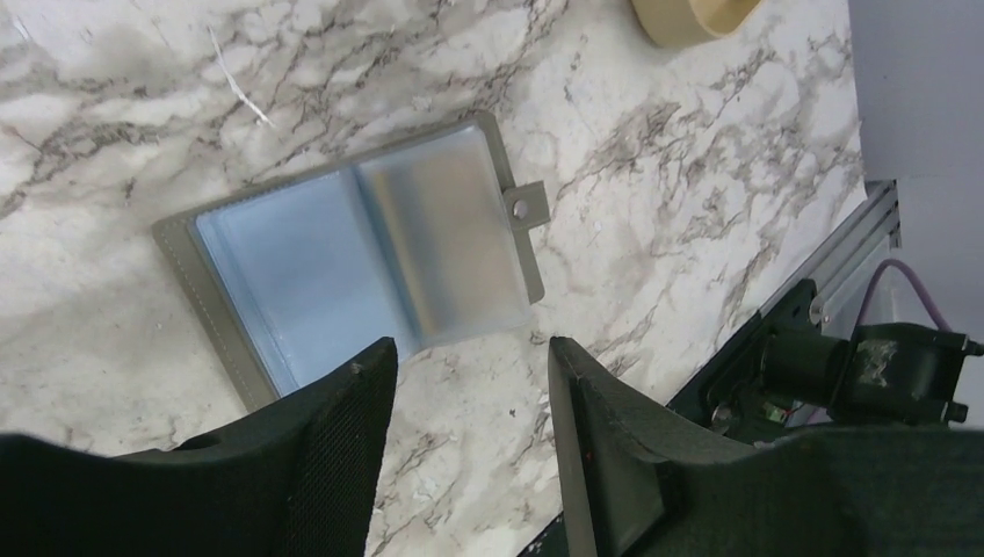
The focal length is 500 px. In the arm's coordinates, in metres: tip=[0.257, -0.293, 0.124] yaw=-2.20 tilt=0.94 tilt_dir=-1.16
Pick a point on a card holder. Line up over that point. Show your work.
Card holder: pixel (370, 250)
Spot straight below the gripper: (353, 306)
Offset right in the picture ≈ 0.008 m
Offset up in the picture ≈ 0.026 m
Picture right, in the arm's axes = (cos(yaw), sin(yaw)) = (cos(-2.20), sin(-2.20)) = (-0.589, -0.808)
Picture up, in the arm's axes = (-sin(yaw), cos(yaw)) = (0.808, -0.589)
Move = offset right × picture right + offset up × picture up = 0.008 × (-0.589, -0.808) + 0.026 × (0.808, -0.589) = (0.016, -0.022) m
Target = tip + move = (0.257, -0.293) + (0.016, -0.022) = (0.273, -0.315) m
Distance to move = √(0.016² + (-0.022)²) = 0.027 m
Lined up already (within 0.02 m)? 0.027 ≥ 0.02, so no
